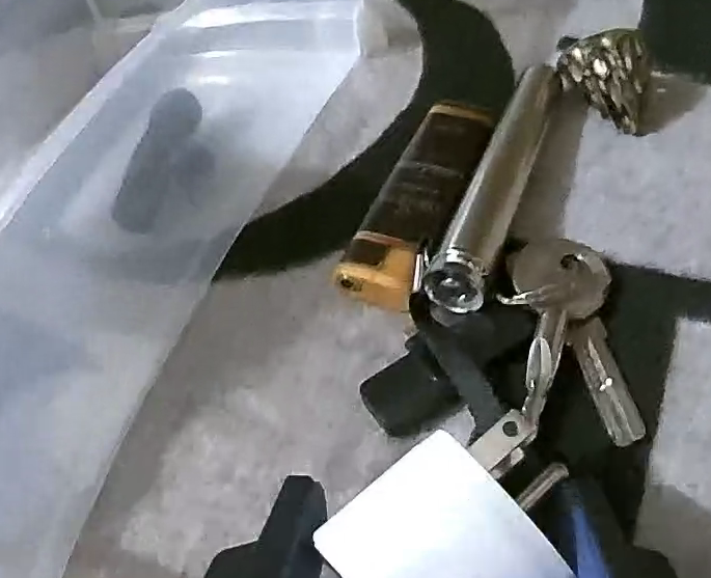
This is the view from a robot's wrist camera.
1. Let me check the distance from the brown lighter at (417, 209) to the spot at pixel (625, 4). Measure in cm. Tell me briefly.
Straight line: 16.0 cm.
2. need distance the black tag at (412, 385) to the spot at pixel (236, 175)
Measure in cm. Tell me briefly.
Close to 8.6 cm.
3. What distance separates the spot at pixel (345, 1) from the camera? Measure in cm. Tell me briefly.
22.8 cm, roughly.
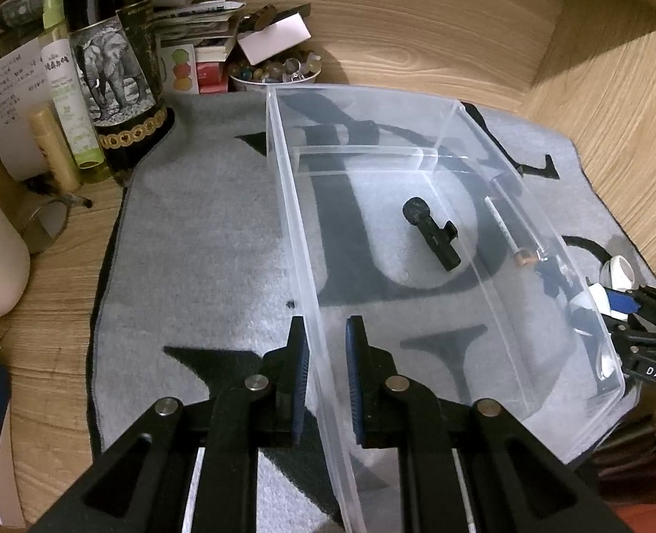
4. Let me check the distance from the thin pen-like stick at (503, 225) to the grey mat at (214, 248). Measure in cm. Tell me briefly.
Straight line: 20.8 cm.
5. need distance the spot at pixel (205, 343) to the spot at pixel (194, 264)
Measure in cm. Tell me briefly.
Close to 5.7 cm.
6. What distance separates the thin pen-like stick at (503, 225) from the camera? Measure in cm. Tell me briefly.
19.0 cm, roughly.
